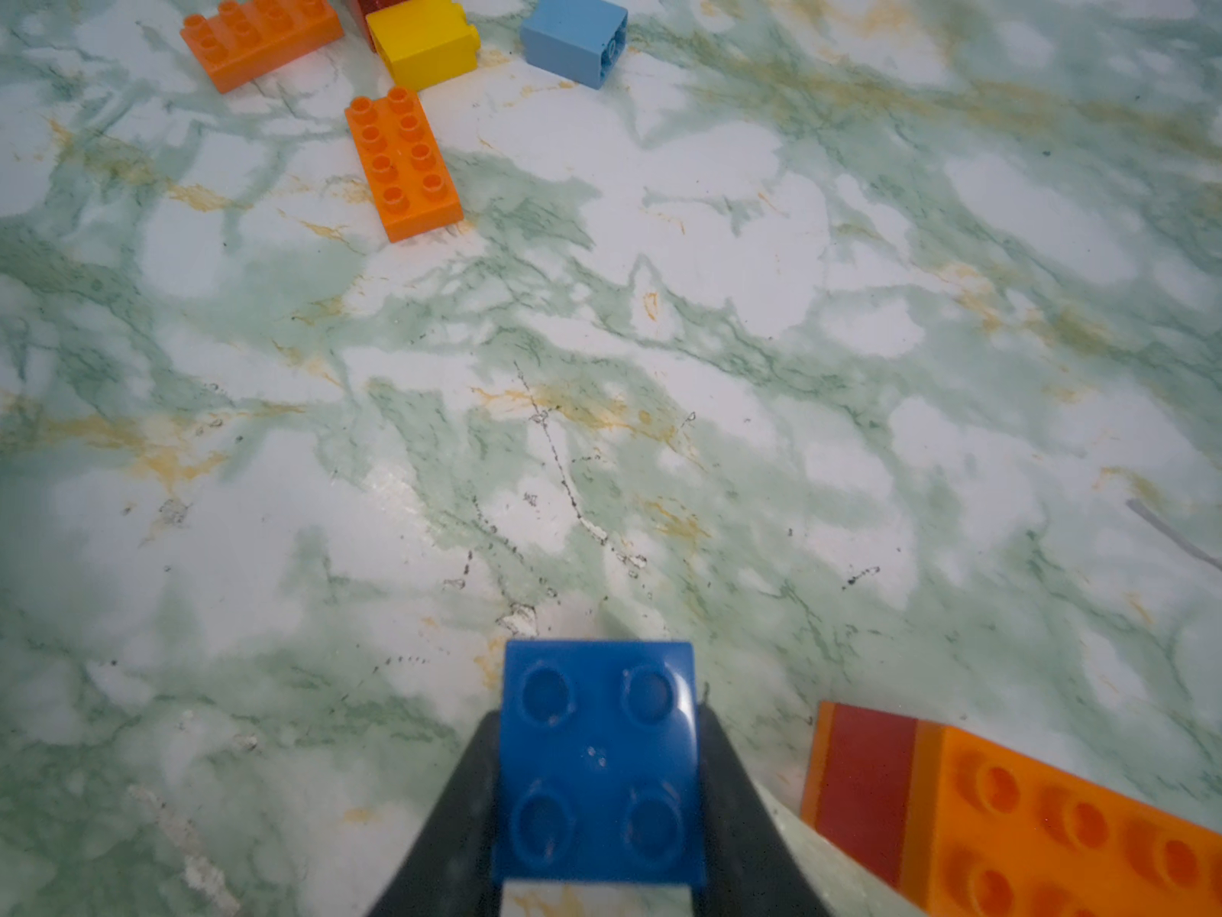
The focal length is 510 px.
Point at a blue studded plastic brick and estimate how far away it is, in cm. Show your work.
Location: (600, 746)
Endpoints: (500, 761), (698, 765)
Size in the image = sqrt((698 - 500)^2 + (765 - 761)^2) = 198 px
True size ≈ 3.1 cm
Distance = focal length * true size / size in the image = 510 * 3.1 / 198 = 8.0 cm
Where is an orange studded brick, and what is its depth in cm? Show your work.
Location: (412, 186)
Endpoints: (365, 173), (438, 149)
Size in the image = sqrt((438 - 365)^2 + (173 - 149)^2) = 77 px
True size ≈ 3.1 cm
Distance = focal length * true size / size in the image = 510 * 3.1 / 77 = 20.5 cm
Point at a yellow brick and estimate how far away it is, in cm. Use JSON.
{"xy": [427, 40], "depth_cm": 23.0}
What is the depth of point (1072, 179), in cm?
23.7
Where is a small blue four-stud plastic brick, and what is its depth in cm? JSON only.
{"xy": [574, 33], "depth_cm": 23.4}
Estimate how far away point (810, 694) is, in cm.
15.9
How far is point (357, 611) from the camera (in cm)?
16.3
